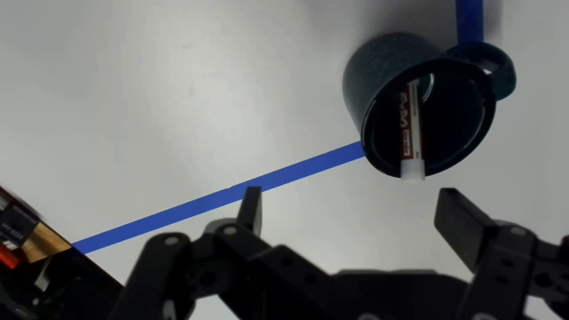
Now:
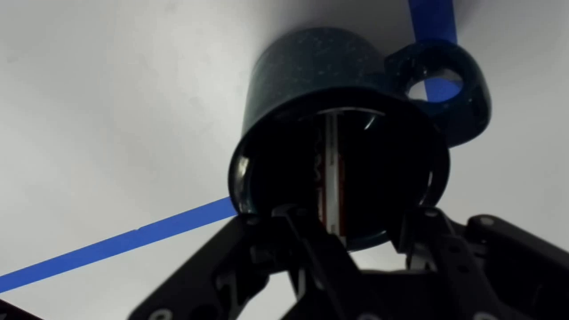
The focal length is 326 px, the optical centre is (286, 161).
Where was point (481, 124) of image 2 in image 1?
[511, 88]
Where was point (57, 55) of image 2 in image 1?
[217, 44]
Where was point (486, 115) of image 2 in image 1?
[514, 83]
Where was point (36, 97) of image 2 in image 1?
[191, 74]
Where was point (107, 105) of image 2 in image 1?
[239, 82]
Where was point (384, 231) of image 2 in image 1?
[447, 159]
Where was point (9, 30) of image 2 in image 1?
[191, 26]
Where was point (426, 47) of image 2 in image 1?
[468, 45]
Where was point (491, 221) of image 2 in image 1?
on the gripper
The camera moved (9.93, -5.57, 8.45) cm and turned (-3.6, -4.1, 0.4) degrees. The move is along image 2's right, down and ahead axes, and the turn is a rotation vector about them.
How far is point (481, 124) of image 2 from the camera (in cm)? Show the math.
Match in image 1: (511, 88)
Lens distortion: small
Corrected for the turn = (511, 88) rotated by (3.6, 4.1, -0.4) degrees = (551, 60)
Disparity in x = 551 − 481 = 70 px
Pixels from centre = 551 − 286 = 265 px
Depth = (focal length × move right − pixels from centre × move ahead) / disparity = (326 × 9.93 − 265 × 8.45) / 70 = (3237.18 − 2239.25) / 70 = 997.93 / 70 = 14.3 cm
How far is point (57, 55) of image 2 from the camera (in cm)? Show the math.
Match in image 1: (217, 44)
Lens distortion: small
Corrected for the turn = (217, 44) rotated by (3.6, 4.1, -0.4) degrees = (239, 22)
Disparity in x = 239 − 57 = 182 px
Pixels from centre = 239 − 286 = -47 px
Depth = (focal length × move right − pixels from centre × move ahead) / disparity = (326 × 9.93 − (-47) × 8.45) / 182 = (3237.18 − (-397.15)) / 182 = 3634.33 / 182 = 20.0 cm
